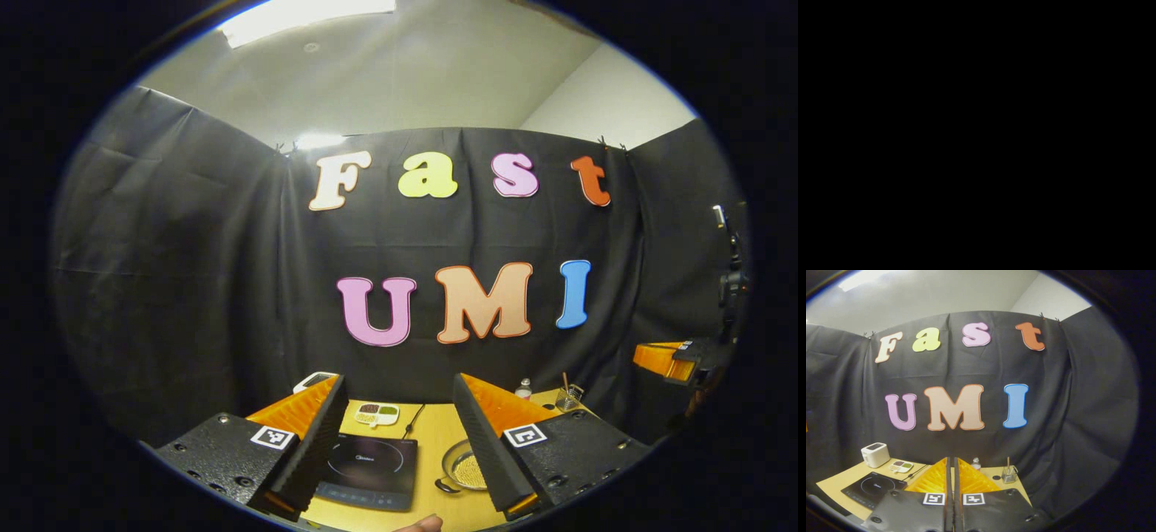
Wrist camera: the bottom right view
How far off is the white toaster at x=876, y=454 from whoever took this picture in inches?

20.9 in

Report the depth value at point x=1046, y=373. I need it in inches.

29.0 in

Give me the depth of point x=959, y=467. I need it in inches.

4.3 in

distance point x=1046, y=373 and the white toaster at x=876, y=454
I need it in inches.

50.7 in

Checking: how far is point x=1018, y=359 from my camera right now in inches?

28.7 in

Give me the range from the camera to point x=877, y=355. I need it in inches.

27.2 in

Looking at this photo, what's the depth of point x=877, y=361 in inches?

27.3 in

